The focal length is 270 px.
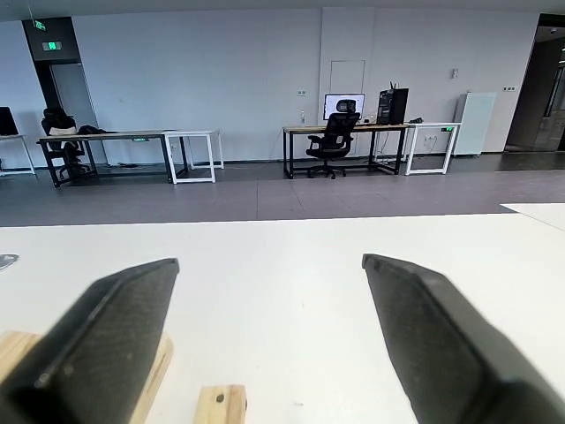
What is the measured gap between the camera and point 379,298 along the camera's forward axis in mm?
89

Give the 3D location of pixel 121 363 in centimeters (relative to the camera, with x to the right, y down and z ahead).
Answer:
(-3.7, 3.1, 6.3)

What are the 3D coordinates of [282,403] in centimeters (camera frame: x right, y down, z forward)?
(0.2, 10.0, 15.7)

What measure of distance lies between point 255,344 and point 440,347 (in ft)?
0.520

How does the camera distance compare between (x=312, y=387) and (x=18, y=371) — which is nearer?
(x=18, y=371)

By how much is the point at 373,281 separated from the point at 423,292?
30 millimetres

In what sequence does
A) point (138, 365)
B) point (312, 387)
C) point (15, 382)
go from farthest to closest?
1. point (312, 387)
2. point (138, 365)
3. point (15, 382)

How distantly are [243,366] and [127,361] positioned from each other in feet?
0.423

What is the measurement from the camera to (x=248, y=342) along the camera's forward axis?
199mm

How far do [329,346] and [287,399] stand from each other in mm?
50

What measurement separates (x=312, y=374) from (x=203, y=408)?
0.070 meters

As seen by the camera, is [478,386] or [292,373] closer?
[478,386]

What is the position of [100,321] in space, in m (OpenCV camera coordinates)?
(-0.038, 0.019, 0.057)

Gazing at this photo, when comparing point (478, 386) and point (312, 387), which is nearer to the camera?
point (478, 386)

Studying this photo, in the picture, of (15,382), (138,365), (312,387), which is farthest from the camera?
(312,387)

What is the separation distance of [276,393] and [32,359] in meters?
0.144

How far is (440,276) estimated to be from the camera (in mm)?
67

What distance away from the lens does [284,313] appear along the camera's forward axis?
0.225 m

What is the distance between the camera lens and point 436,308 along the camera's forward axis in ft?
0.195

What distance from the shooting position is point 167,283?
92 millimetres

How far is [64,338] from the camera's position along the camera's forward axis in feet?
0.165

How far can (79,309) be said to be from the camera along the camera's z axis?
5.8cm

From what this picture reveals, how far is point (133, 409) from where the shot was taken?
68mm
